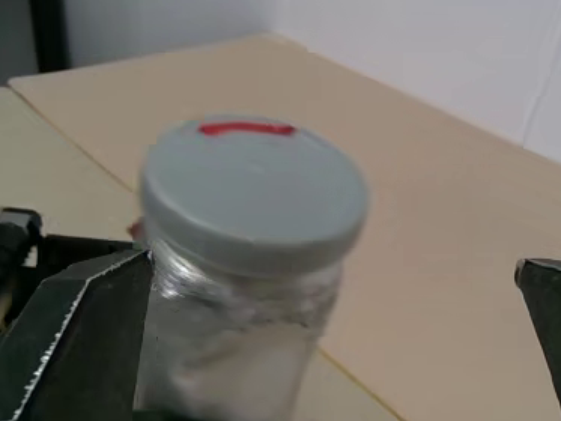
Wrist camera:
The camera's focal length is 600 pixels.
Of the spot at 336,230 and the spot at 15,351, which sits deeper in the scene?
The spot at 336,230.

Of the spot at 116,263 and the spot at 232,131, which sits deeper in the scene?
The spot at 232,131.

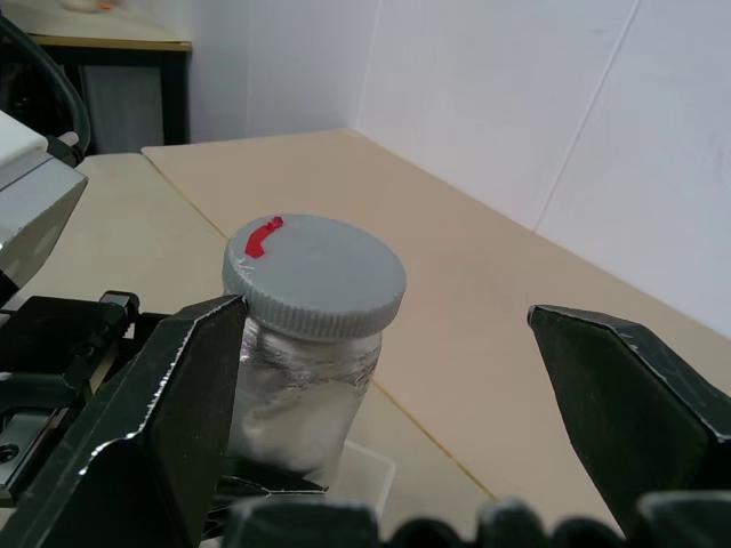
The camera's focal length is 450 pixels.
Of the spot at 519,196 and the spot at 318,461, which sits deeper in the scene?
The spot at 519,196.

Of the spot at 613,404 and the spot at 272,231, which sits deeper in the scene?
The spot at 272,231.

